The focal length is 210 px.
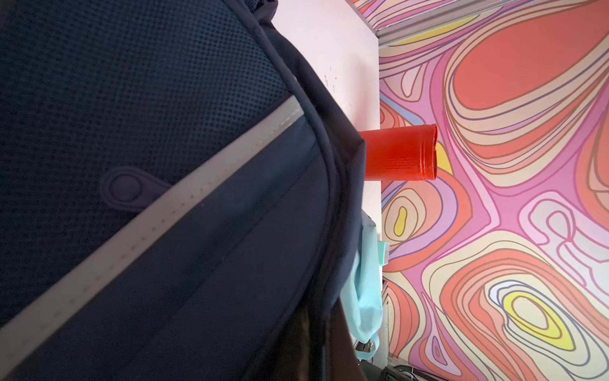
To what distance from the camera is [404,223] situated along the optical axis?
680 millimetres

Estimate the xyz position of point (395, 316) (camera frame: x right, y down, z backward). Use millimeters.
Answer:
(313, 424, -746)

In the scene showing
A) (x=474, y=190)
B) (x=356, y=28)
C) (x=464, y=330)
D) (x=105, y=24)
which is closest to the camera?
(x=105, y=24)

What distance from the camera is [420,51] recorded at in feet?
1.938

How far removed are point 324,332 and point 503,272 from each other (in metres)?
0.715

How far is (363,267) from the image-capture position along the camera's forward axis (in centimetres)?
42.6

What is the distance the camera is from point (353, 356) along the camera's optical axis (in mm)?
62

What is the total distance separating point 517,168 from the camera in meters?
0.510

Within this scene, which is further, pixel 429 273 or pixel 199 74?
pixel 429 273

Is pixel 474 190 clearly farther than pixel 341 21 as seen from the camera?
Yes

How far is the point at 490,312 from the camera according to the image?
58.1cm

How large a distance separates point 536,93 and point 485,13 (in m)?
0.212

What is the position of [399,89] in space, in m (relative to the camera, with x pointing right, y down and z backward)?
(0.279, -0.272, -0.635)

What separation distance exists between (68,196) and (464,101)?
2.348 ft

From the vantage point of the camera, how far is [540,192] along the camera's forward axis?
49.1 cm

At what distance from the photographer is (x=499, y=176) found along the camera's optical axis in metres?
0.530

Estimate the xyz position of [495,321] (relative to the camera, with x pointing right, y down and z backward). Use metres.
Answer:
(0.514, 0.342, -0.578)

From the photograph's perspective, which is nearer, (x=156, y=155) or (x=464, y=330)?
(x=156, y=155)

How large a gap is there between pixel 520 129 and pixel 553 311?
412 mm

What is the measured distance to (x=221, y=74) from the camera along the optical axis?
8.8cm

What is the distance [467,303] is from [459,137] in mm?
439

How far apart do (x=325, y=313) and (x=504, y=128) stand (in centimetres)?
66.6

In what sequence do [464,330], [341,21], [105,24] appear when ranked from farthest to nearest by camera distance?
1. [464,330]
2. [341,21]
3. [105,24]
